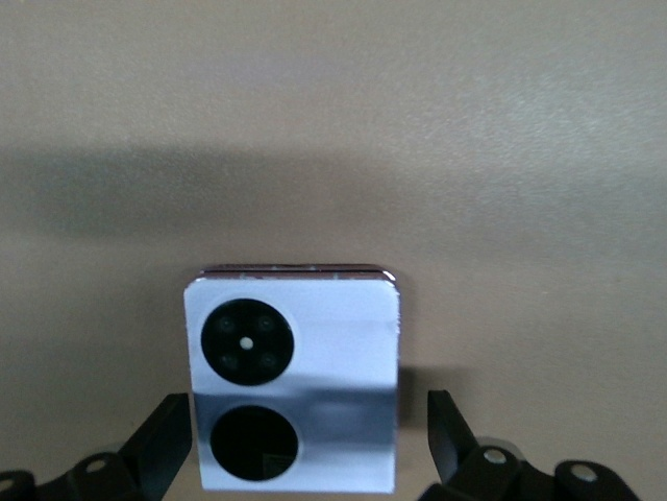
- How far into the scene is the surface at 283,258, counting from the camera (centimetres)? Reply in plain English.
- From the viewpoint of this photo, the surface at 283,258 is 14.5 centimetres away.
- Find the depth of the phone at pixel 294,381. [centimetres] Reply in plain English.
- The phone at pixel 294,381 appears at a camera distance of 13.3 centimetres.
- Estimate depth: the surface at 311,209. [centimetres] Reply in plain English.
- The depth at the surface at 311,209 is 14.2 centimetres.
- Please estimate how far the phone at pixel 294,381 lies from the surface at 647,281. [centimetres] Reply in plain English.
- The estimated distance from the surface at 647,281 to the phone at pixel 294,381 is 12.9 centimetres.
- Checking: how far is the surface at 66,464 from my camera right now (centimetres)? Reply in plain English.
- The depth of the surface at 66,464 is 16.5 centimetres.
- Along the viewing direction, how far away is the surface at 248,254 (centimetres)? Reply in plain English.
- Measured from the camera, the surface at 248,254 is 14.5 centimetres away.
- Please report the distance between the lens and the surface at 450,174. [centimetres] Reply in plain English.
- The z-distance from the camera to the surface at 450,174 is 13.7 centimetres.
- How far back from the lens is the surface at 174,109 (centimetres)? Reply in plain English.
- The depth at the surface at 174,109 is 13.6 centimetres.
